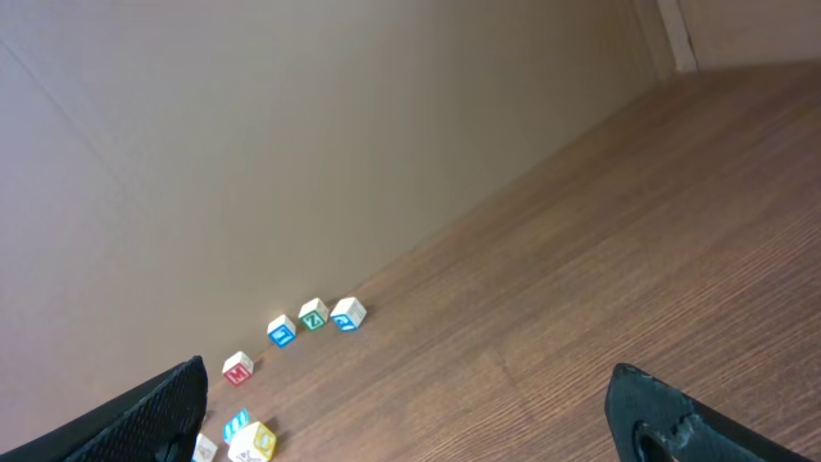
**Question:** How far is the football-and-O cube at (x=254, y=440) beyond where the jaws currently end, along the gripper axis?
[A] 33.1 cm
[B] 77.7 cm
[C] 21.6 cm
[D] 50.7 cm
**Answer:** C

**Question:** to reach the football-and-O cube at (x=254, y=440) do the jaws go right?
[A] Yes
[B] No
**Answer:** B

**Question:** In this wrist-cam shot, should you move up or down to point straight at the football-and-O cube at (x=254, y=440)?
[A] up
[B] down
**Answer:** B

